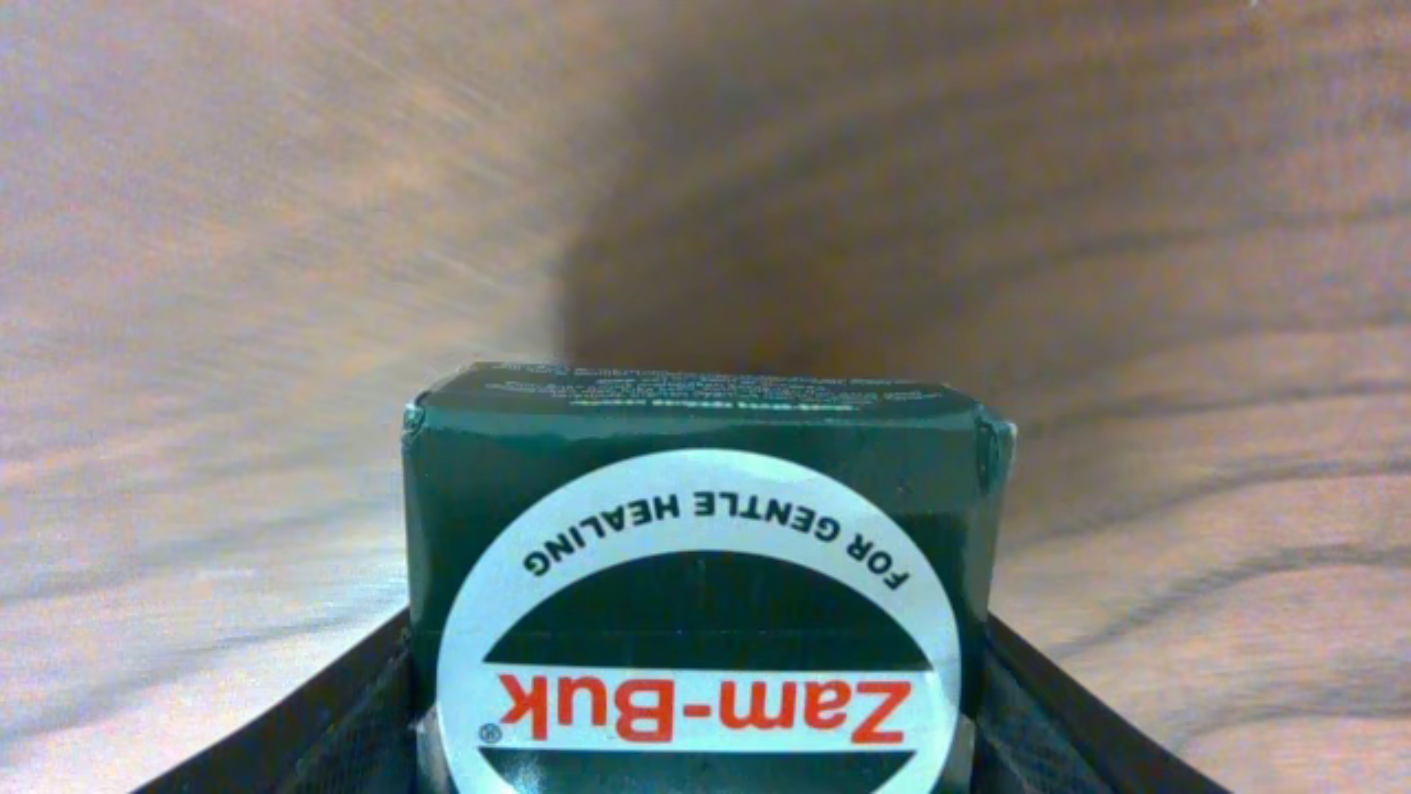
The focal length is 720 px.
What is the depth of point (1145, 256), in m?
0.10
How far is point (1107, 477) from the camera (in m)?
0.11
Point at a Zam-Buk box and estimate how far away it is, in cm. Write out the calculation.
Location: (702, 539)
Endpoints: (411, 578), (991, 578)
Size in pixels = 991 - 411 = 580 px
Physical size: about 5.9 cm
Distance from the camera = focal length * physical size / size in pixels = 720 * 5.9 / 580 = 7.3 cm
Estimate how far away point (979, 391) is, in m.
0.11
